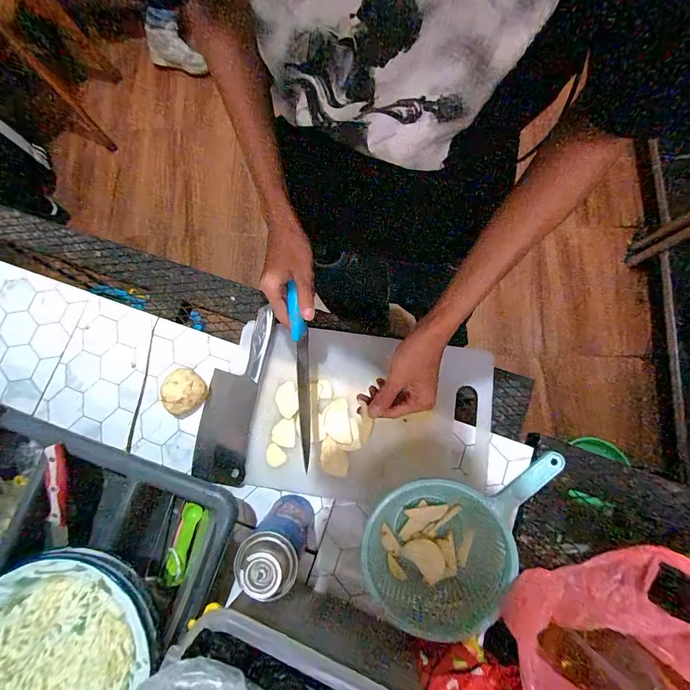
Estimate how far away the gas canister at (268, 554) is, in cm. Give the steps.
Edge pixels: (294, 495), (253, 600)
Actual size parallel to the image plane: about 13.8 cm
Size in the image = sqrt((294 - 253)^2 + (600 - 495)^2) = 113 px
Focal length: about 350 px
Depth = focal length * actual size / size in the image = 350 * 13.8 / 113 = 42.7 cm
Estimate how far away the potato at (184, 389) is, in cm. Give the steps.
Edge pixels: (165, 410), (200, 375)
Actual size parallel to the image plane: about 7.3 cm
Size in the image = sqrt((200 - 165)^2 + (410 - 375)^2) = 49 px
Depth = focal length * actual size / size in the image = 350 * 7.3 / 49 = 52.1 cm
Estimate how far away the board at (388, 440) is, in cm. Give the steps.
Edge pixels: (253, 416), (492, 416)
Actual size parallel to the image plane: about 35.8 cm
Size in the image = 492 - 253 = 239 px
Depth = focal length * actual size / size in the image = 350 * 35.8 / 239 = 52.4 cm
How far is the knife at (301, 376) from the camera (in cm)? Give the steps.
Edge pixels: (288, 282), (308, 470)
Actual size parallel to the image plane: about 23.7 cm
Size in the image = sqrt((308 - 288)^2 + (470 - 282)^2) = 189 px
Depth = focal length * actual size / size in the image = 350 * 23.7 / 189 = 43.9 cm
